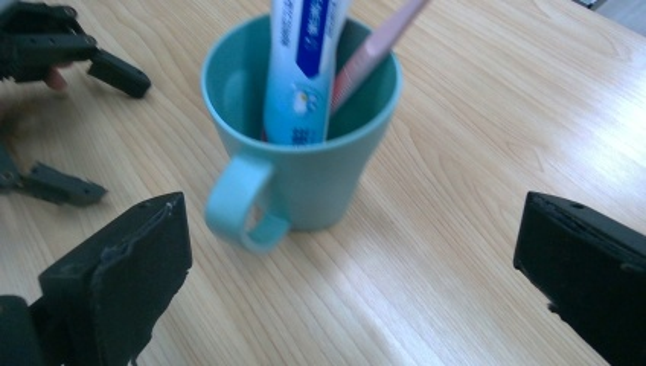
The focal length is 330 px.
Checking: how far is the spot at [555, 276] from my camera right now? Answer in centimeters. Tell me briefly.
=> Along the camera's viewing axis, the spot at [555, 276] is 7 centimeters out.
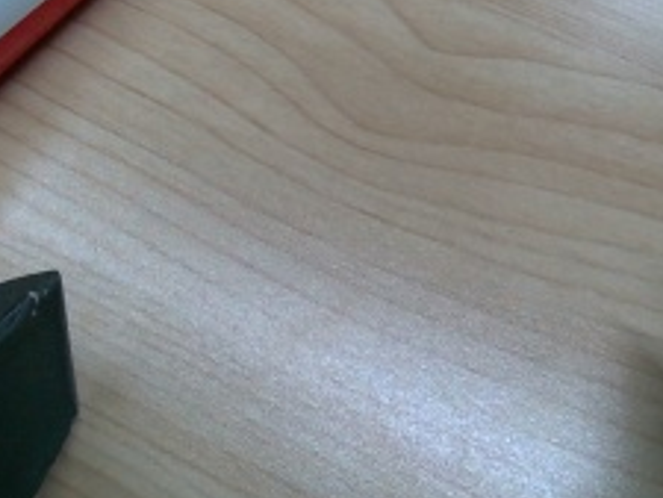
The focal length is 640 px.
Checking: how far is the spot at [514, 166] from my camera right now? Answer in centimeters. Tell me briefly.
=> Along the camera's viewing axis, the spot at [514, 166] is 12 centimeters out.
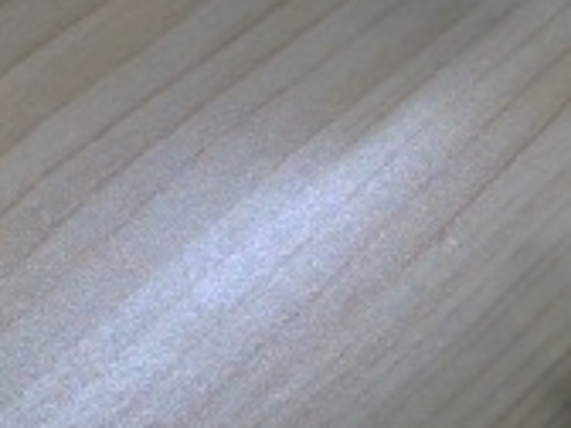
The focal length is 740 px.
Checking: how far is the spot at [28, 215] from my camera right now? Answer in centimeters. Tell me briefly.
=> Along the camera's viewing axis, the spot at [28, 215] is 10 centimeters out.
